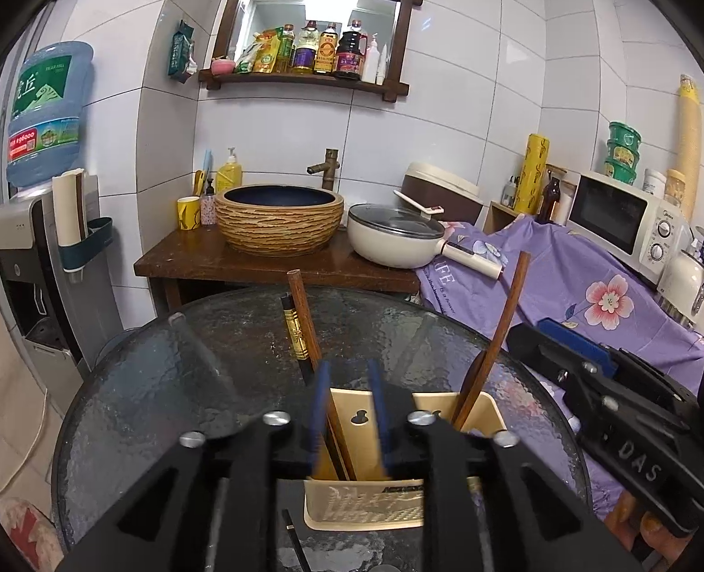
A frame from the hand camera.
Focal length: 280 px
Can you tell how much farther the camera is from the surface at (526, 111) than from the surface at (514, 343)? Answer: about 0.797 meters
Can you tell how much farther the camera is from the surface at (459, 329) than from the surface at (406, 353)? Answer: about 0.087 meters
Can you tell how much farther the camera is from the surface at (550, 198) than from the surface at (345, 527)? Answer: about 0.614 meters
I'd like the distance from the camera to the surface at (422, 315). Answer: about 0.581 meters
